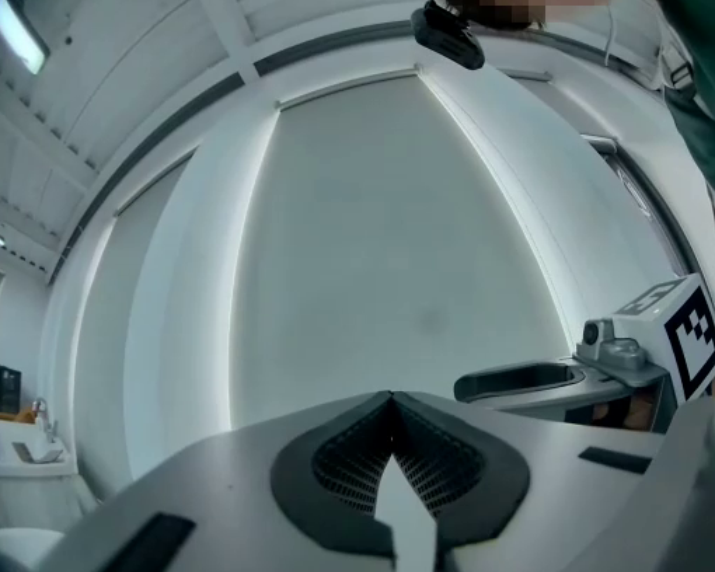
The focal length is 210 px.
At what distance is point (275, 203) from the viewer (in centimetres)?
64.2

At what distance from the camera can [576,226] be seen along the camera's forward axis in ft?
0.792

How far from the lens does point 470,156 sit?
50.9cm

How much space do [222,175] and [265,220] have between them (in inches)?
8.41

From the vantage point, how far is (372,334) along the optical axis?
1.353ft

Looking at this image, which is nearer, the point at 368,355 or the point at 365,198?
the point at 368,355

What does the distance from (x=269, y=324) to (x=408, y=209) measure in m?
0.435

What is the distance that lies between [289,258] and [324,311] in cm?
18.3

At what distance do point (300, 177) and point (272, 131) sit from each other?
19.65 inches

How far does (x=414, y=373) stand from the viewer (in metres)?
0.362

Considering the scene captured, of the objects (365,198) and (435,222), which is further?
(365,198)

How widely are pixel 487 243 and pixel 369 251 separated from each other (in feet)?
0.878

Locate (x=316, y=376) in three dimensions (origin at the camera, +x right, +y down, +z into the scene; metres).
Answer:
(-0.088, 0.184, 0.415)

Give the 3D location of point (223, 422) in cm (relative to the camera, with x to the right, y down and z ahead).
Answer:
(-33.1, 32.1, 42.1)

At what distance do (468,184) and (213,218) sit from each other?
0.707 meters

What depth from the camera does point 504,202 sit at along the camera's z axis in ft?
1.405

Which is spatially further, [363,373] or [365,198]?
[365,198]

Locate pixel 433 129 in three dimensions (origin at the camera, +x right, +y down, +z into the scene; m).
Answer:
(0.242, -0.534, 0.591)

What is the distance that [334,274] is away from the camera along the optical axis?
487 millimetres

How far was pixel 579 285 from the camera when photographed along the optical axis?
0.829ft

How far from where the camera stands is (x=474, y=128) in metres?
0.494
